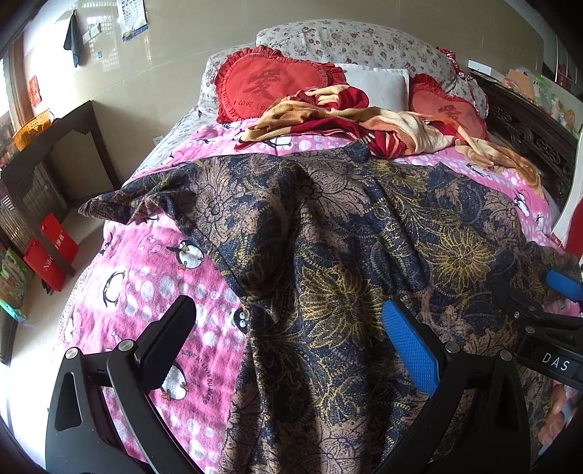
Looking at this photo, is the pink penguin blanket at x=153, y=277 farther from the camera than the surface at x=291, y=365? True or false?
true
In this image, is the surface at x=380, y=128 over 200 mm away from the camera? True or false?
true
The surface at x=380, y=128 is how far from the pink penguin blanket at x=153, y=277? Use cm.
Just about 39.9 cm.
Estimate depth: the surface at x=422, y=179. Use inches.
Estimated at 10.2 in.
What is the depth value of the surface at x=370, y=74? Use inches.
23.3 in.
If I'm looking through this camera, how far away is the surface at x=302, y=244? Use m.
Maybe 0.212 m.
